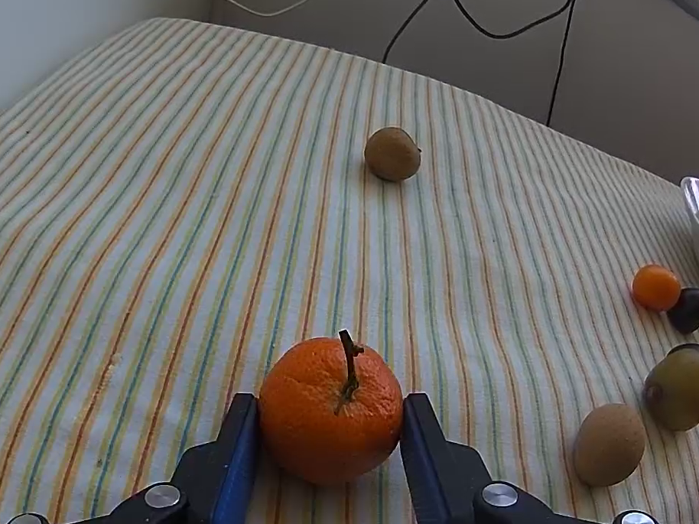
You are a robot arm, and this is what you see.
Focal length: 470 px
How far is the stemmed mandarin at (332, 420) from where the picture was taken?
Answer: Around 101 millimetres
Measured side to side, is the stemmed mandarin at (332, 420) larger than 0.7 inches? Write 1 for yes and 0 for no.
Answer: 1
